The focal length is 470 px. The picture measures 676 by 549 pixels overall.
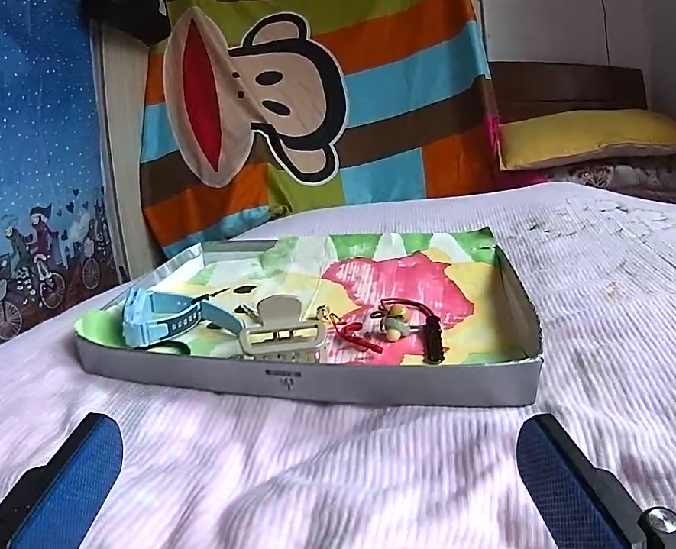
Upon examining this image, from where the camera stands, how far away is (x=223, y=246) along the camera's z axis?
1.810 ft

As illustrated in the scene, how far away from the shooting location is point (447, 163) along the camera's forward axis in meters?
1.534

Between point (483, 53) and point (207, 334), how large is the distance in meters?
1.474

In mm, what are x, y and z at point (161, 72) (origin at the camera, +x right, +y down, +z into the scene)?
(-637, -744, 1523)

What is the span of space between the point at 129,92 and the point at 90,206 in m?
0.506

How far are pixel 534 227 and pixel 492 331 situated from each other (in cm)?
23.5

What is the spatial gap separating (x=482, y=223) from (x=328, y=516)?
1.549 feet

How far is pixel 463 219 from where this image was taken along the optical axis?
0.613 m

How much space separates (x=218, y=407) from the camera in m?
0.306

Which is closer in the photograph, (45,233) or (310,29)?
(45,233)

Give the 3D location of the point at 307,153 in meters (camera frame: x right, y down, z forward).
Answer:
(-0.104, -0.421, 1.601)

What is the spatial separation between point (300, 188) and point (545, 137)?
2.655 ft

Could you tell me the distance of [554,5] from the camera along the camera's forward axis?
1.512 metres

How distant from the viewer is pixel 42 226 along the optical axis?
1.004 metres

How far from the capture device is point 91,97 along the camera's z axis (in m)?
1.207

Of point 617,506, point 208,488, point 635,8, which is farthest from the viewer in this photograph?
point 635,8

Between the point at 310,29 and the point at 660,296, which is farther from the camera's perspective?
the point at 310,29

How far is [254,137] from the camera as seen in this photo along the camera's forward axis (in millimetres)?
1513

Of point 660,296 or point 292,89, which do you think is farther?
point 292,89

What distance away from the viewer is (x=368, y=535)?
18.4cm

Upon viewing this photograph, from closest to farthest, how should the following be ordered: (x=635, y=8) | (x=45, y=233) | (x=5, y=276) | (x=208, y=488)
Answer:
(x=208, y=488) < (x=5, y=276) < (x=45, y=233) < (x=635, y=8)

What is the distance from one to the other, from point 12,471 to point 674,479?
0.359 meters

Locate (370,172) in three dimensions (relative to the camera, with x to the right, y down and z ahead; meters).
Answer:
(0.114, -0.360, 1.629)
